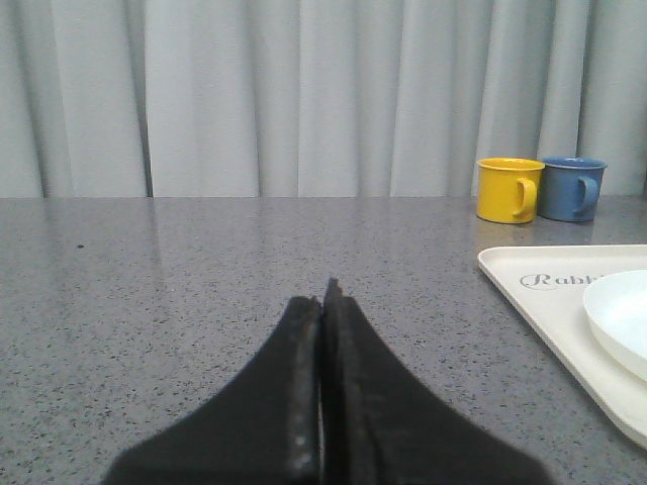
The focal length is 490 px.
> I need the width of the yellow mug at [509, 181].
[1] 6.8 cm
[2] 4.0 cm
1
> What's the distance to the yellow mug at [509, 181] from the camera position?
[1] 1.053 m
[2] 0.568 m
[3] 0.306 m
2
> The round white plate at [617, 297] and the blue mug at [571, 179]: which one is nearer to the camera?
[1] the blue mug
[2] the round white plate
2
